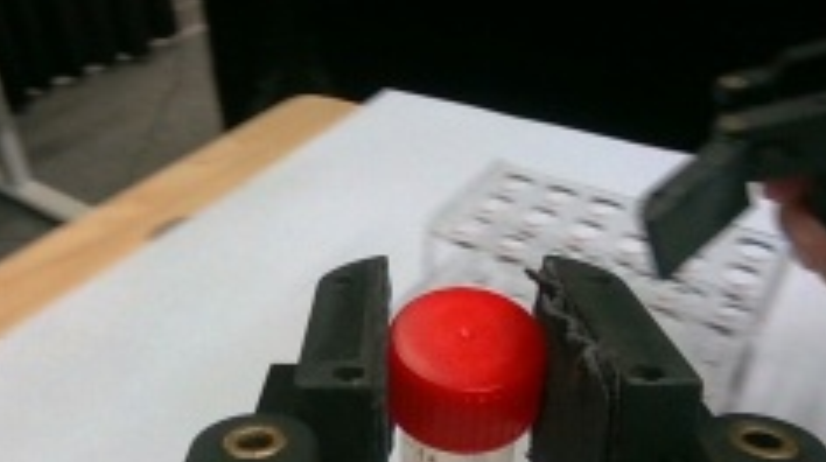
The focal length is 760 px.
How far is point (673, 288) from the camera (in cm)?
32.6
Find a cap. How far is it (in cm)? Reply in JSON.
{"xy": [467, 348], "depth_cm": 9.0}
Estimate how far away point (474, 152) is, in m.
0.58
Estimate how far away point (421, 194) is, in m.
0.53
